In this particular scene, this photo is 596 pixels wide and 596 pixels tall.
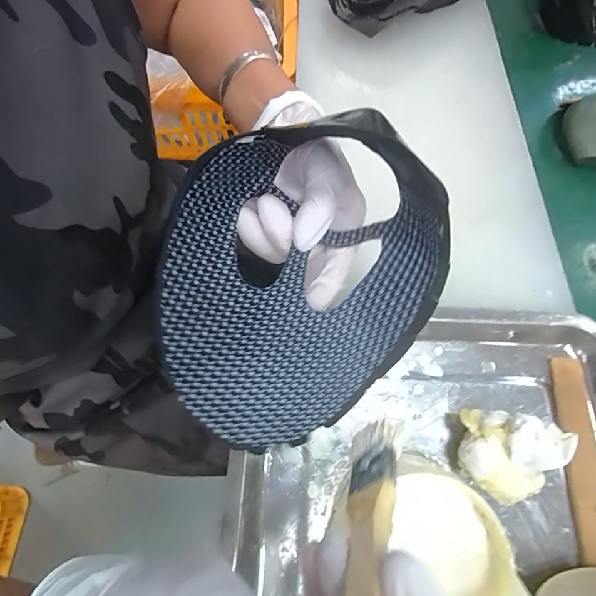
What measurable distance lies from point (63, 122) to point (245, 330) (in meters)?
0.163

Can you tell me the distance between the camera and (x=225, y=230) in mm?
198

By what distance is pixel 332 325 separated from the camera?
0.212 metres

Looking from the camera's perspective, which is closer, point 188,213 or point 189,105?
point 188,213

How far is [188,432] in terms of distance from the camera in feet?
1.290

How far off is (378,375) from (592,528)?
7.22 inches

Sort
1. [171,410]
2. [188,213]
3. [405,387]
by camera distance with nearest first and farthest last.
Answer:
[188,213] < [405,387] < [171,410]

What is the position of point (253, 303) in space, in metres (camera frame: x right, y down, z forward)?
(-0.026, 0.003, 0.201)

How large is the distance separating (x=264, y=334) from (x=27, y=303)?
142mm

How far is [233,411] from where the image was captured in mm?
187

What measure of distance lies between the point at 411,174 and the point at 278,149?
7.4 cm

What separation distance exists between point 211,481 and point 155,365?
741mm

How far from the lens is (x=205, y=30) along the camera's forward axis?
290mm

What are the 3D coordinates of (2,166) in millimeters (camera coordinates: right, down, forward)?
(-149, -66, 176)

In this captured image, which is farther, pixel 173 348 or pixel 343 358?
pixel 343 358

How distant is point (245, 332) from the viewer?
0.646 feet

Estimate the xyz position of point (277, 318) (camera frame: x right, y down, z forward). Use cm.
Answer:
(-1.2, 1.2, 20.4)

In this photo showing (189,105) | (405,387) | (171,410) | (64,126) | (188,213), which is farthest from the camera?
(189,105)

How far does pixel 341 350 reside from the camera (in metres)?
0.213

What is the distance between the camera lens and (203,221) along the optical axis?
0.615 ft

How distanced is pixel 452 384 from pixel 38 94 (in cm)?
32.7

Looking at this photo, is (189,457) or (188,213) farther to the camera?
(189,457)

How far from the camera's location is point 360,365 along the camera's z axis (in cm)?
21.3
